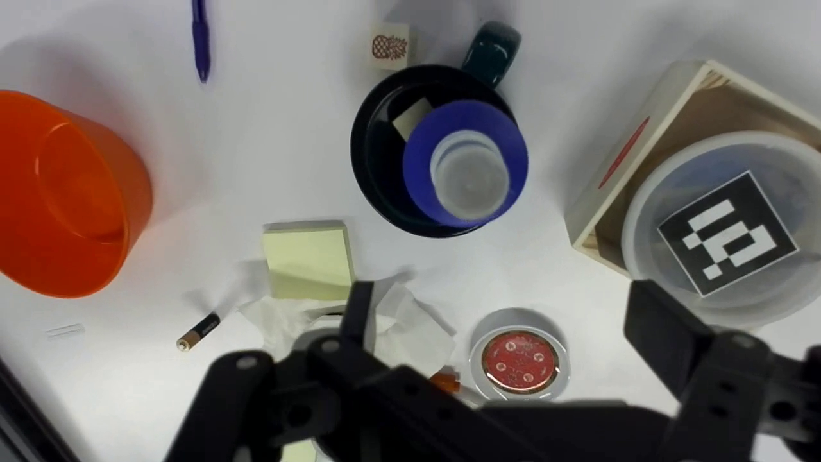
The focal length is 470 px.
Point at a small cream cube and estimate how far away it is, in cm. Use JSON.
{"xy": [392, 40], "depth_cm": 31.8}
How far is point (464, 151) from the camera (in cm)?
16.4
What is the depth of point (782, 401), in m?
0.111
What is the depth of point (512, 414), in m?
0.094
